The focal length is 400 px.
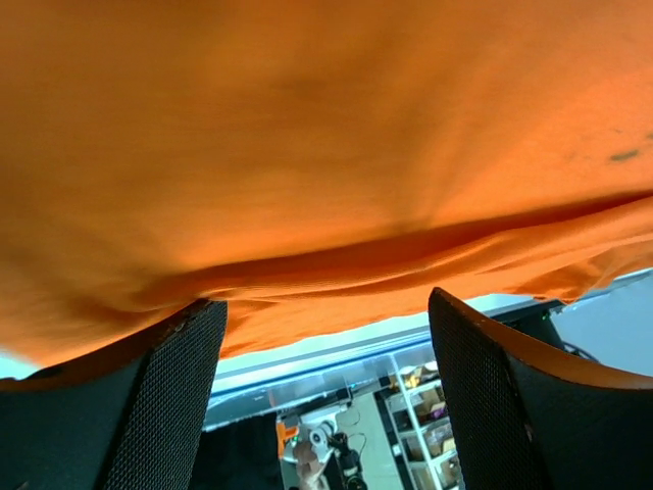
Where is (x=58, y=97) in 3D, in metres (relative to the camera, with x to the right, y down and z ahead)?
(-0.039, -0.021, 0.056)

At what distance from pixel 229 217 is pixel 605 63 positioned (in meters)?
0.09

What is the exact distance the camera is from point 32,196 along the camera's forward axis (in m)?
0.07

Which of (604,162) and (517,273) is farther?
(517,273)

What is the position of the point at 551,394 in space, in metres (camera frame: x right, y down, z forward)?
(0.037, 0.025, 0.067)

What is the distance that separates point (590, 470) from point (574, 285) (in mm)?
314

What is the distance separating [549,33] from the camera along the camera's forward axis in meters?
0.07

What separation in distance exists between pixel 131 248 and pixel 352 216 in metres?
0.06

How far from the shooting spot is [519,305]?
1.706 ft

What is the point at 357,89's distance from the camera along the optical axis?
0.07m

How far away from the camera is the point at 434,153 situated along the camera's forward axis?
10.1 cm

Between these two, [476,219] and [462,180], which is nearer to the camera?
[462,180]

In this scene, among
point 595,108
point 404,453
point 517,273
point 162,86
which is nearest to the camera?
point 162,86

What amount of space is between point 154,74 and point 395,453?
4.70 meters

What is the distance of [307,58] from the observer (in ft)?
0.21

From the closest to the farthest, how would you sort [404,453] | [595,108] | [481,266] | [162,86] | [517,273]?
[162,86] < [595,108] < [481,266] < [517,273] < [404,453]

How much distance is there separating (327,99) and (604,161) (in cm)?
10.9

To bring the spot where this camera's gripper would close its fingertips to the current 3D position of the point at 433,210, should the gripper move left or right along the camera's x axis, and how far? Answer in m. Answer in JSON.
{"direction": "right", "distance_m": 0.036}

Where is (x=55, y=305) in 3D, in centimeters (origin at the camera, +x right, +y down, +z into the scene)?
(-7.6, 1.6, 11.0)

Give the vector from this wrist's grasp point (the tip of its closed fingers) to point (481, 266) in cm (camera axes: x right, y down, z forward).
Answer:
(7.0, -0.9, 3.1)

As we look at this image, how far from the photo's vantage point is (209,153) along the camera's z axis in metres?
0.08

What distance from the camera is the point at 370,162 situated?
97 millimetres

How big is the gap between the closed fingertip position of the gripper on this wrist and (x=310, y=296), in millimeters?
13

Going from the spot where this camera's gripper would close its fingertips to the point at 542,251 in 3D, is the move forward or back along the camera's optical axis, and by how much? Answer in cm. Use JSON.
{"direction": "forward", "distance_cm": 4.1}

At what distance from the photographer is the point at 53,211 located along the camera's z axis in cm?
7.9

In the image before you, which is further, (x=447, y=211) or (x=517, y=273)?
(x=517, y=273)
